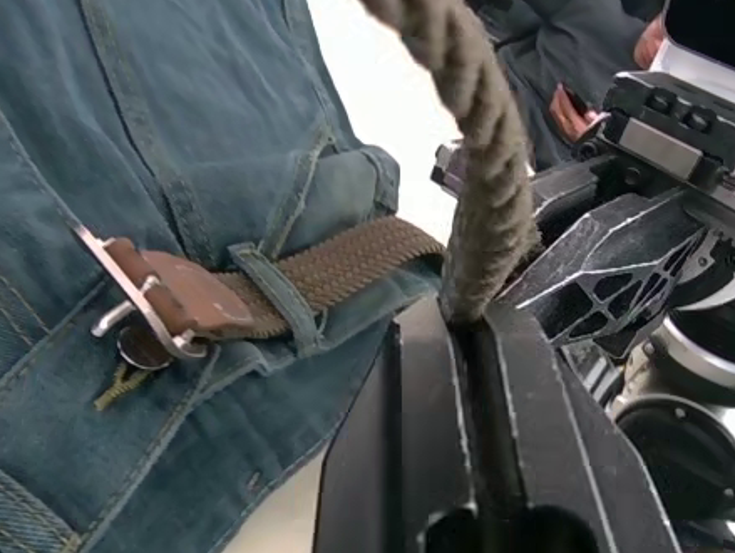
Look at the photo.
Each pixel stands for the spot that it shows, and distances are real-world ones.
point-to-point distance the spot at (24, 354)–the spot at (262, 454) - 8.9 centimeters
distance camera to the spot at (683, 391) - 30.0 centimeters
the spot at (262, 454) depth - 23.8 centimeters
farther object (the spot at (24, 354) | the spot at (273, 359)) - the spot at (273, 359)
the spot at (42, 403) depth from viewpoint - 18.2 centimeters
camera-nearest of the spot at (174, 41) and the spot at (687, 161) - the spot at (687, 161)
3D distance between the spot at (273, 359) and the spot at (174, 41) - 15.2 centimeters
